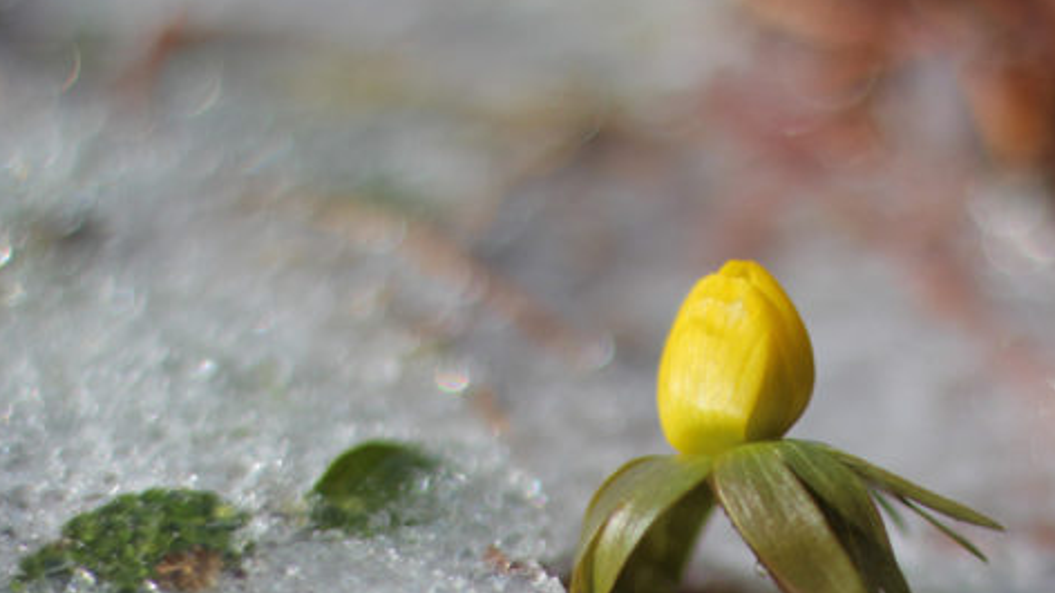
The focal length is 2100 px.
Q: gripper aperture needed for the yellow flower bud at column 734, row 363 in cm? Format: JSON
A: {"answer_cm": 1.4}
Q: Along the viewing direction, how far away is the winter aconite flower at column 754, row 477 in cm? Format: JSON
A: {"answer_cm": 18.8}
Q: Say how far the yellow flower bud at column 734, row 363 is from the winter aconite flower at column 754, row 477. Answer in cm. Format: JSON
A: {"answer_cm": 1.1}
